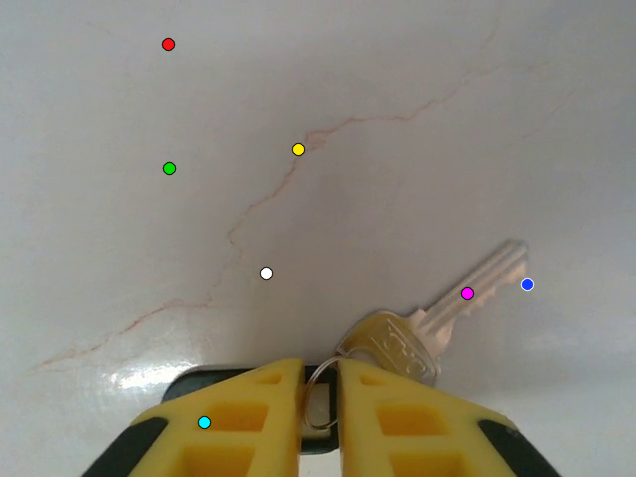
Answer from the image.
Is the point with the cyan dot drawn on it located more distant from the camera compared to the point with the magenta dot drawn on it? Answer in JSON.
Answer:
{"estimate": false}
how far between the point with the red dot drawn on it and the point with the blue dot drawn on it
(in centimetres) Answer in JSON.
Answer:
{"estimate_cm": 9.7}
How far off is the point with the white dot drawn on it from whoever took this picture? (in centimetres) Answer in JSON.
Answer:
{"estimate_cm": 9.0}
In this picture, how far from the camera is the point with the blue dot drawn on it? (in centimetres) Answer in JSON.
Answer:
{"estimate_cm": 9.3}
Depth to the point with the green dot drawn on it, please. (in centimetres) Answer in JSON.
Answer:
{"estimate_cm": 8.4}
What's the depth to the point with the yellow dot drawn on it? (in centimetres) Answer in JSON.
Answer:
{"estimate_cm": 8.5}
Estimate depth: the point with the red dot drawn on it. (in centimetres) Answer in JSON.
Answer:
{"estimate_cm": 8.0}
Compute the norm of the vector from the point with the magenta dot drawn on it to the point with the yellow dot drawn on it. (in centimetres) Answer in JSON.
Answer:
{"estimate_cm": 5.2}
